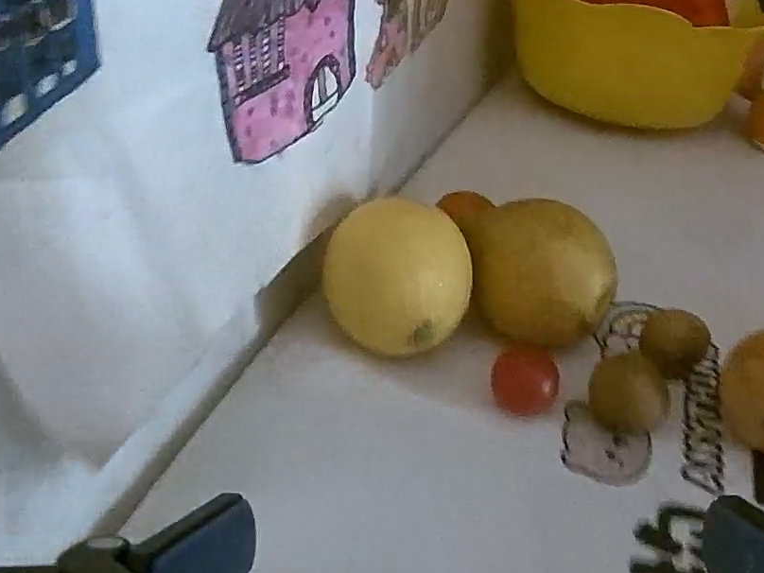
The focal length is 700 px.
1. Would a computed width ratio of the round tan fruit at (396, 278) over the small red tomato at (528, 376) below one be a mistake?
Yes
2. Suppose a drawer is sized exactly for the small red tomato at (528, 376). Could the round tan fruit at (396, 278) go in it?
No
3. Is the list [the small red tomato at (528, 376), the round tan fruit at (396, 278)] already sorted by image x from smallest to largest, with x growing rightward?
No
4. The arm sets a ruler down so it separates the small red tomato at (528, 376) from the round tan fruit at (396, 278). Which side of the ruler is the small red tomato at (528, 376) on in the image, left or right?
Right
